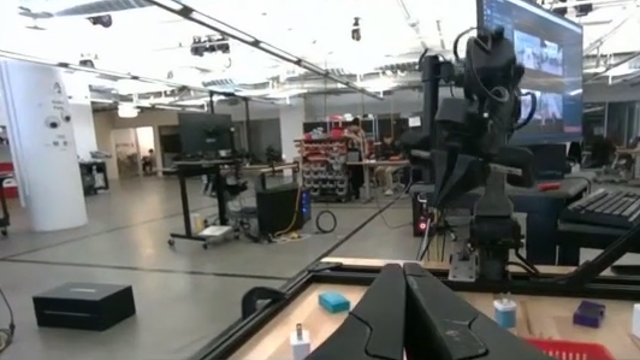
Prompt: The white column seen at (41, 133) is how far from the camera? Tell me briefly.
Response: I'd estimate 4.38m.

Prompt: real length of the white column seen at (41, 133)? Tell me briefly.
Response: About 1.89m.

